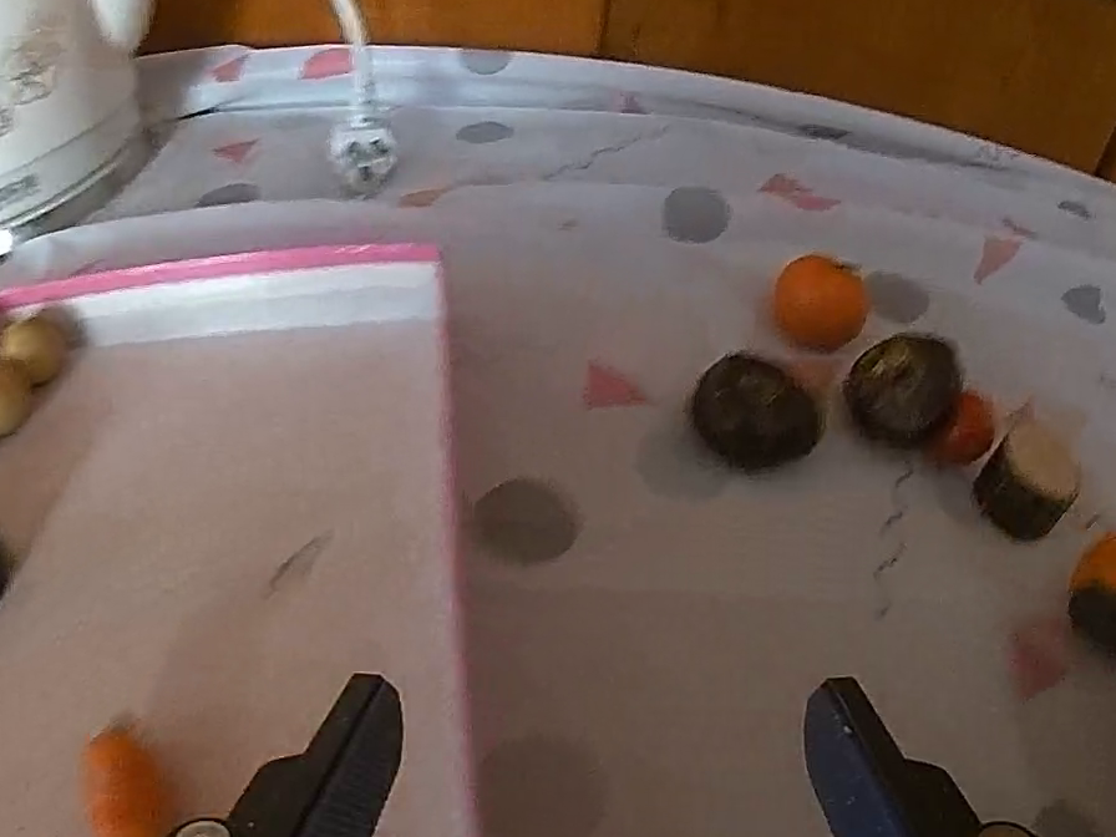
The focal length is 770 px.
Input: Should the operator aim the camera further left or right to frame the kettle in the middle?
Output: Left.
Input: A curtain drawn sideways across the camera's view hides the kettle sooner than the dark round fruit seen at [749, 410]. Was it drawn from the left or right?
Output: Left.
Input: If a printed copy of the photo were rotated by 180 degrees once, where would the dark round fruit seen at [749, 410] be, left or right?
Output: Left.
